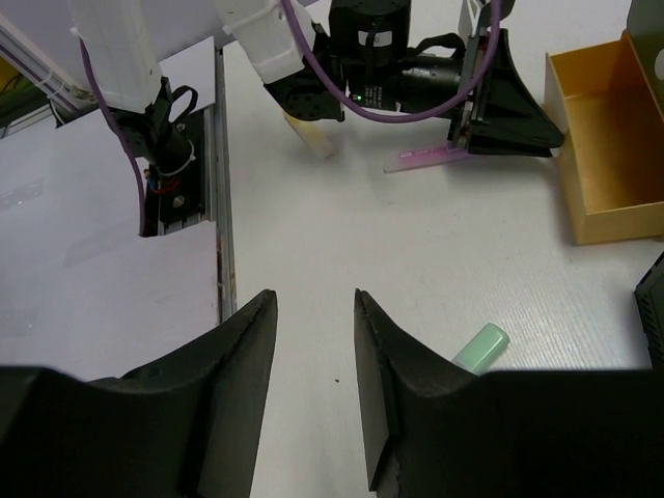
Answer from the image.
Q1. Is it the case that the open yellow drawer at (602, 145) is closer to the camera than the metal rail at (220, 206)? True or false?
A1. true

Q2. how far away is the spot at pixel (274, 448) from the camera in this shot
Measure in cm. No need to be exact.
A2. about 39cm

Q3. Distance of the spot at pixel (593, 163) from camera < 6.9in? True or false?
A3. false

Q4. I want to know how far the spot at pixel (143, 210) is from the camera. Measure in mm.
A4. about 582mm

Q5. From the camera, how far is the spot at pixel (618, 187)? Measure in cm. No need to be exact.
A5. about 38cm

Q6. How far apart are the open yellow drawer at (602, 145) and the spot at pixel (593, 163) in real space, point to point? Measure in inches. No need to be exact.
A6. about 1in

